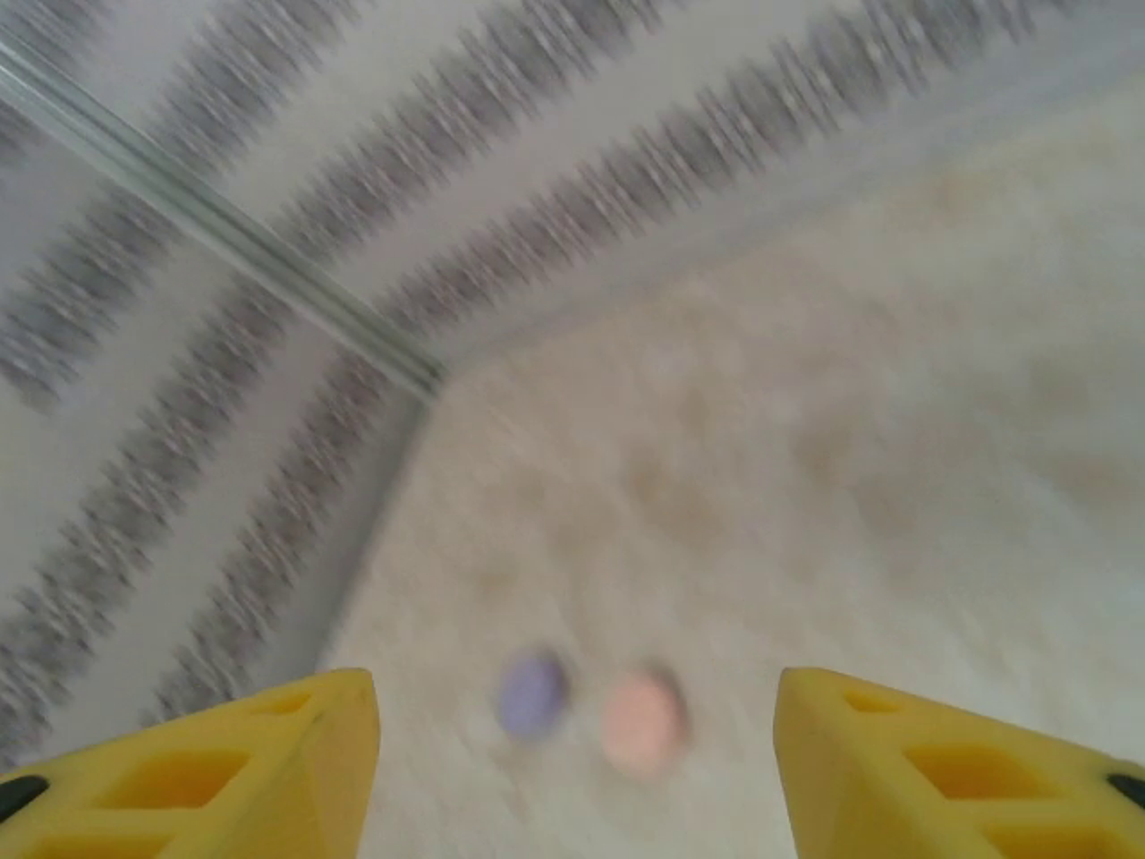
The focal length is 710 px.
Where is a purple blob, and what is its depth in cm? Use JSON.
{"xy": [532, 695], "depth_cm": 42.3}
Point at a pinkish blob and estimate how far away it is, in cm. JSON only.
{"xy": [643, 722], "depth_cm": 37.5}
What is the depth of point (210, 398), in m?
0.703
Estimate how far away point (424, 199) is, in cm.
65.4
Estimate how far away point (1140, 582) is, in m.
0.262
